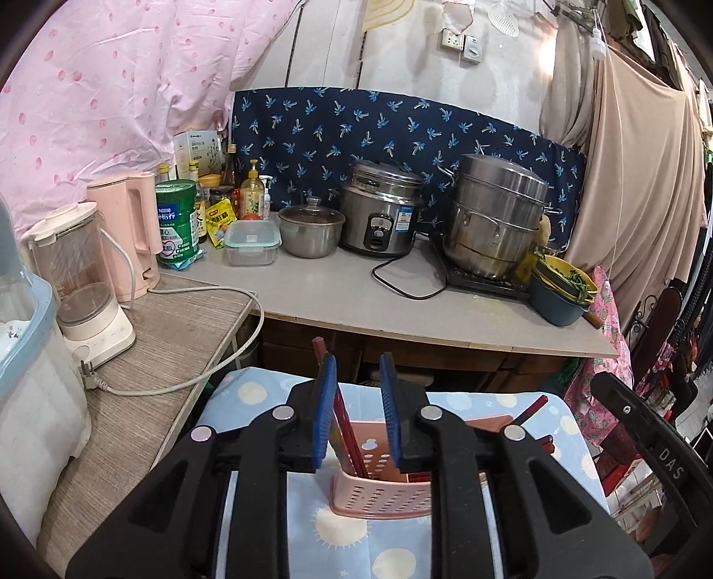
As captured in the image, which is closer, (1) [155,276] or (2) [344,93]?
(1) [155,276]

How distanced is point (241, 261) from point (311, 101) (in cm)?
63.7

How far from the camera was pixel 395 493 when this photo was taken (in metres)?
0.195

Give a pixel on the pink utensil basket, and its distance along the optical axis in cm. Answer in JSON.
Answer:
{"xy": [379, 495], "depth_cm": 19.9}

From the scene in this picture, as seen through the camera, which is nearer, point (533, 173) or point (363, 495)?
point (363, 495)

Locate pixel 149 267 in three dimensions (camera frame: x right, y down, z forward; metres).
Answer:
(-0.425, -0.044, 0.439)

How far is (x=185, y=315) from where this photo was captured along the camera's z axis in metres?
0.418

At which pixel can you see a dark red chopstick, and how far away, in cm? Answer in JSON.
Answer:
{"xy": [341, 414], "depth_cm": 21.1}

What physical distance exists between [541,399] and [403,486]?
13.8cm

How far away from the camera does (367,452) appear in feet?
0.829

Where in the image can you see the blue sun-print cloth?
(339, 535)

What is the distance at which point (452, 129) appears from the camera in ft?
2.684

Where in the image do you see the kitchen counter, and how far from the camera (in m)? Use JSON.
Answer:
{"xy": [357, 299], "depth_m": 0.609}

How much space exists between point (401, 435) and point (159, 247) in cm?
51.4

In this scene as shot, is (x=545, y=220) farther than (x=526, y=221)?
Yes

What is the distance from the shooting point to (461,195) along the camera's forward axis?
670mm

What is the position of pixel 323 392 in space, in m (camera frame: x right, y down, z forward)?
(-0.012, 0.037, 0.092)

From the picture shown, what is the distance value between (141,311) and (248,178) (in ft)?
1.873

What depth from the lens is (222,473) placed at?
2.37 inches

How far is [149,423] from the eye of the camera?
23.4 cm

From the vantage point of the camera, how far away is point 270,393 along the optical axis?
0.398 metres
